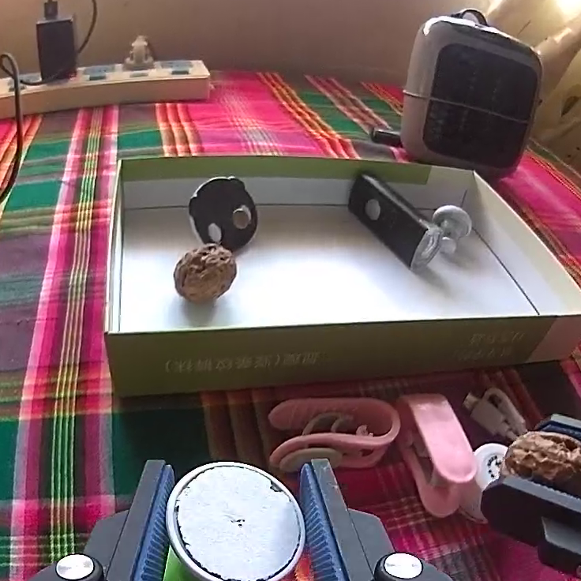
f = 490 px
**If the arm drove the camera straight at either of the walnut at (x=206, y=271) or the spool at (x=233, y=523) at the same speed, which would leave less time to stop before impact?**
the spool

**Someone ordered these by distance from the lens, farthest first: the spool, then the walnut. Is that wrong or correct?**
wrong

